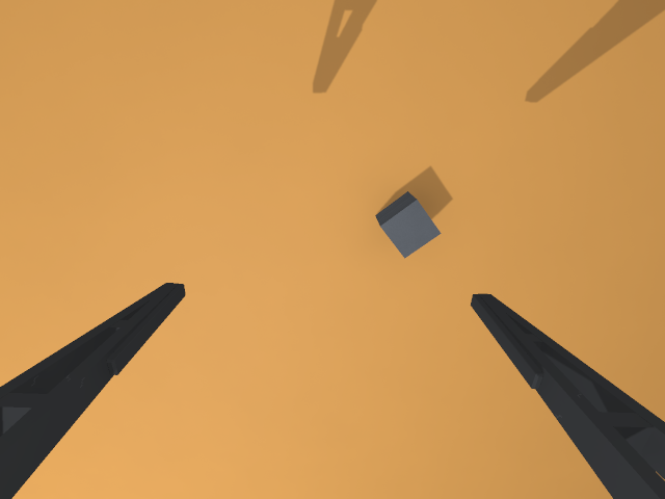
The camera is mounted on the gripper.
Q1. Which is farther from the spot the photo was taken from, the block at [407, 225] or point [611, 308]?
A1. point [611, 308]

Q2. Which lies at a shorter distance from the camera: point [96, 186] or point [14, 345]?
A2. point [96, 186]

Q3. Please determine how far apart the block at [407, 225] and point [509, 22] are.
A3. approx. 0.122 m

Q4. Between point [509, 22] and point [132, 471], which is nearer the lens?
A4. point [509, 22]

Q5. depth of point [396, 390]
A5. approx. 0.266 m

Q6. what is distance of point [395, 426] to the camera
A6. approx. 0.280 m

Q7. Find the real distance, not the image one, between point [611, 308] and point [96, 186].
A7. approx. 0.367 m

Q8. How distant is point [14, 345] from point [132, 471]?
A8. approx. 0.153 m

